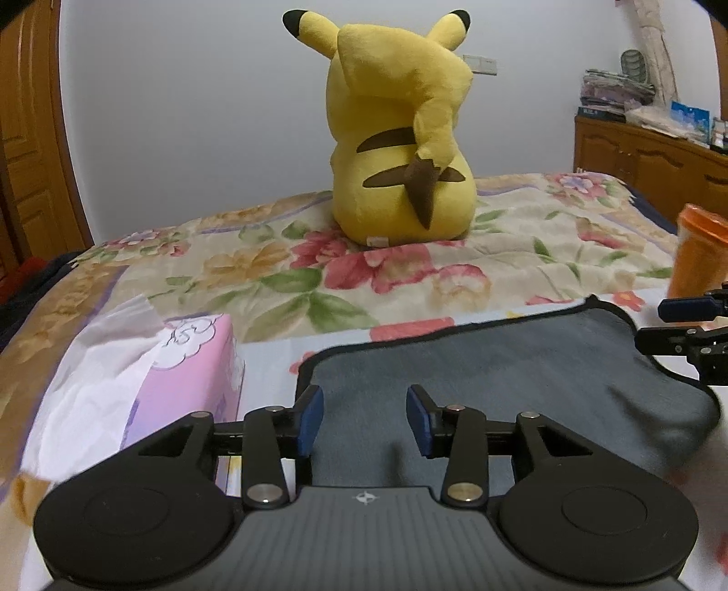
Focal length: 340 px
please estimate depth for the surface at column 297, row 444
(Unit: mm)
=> 94 mm
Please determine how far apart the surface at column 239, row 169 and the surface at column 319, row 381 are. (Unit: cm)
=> 134.8 cm
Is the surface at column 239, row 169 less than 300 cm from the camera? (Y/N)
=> Y
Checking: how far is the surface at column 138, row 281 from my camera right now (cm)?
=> 45.1 cm
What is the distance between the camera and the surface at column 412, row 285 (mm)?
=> 400 mm
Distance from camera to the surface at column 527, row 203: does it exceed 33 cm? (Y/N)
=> Y
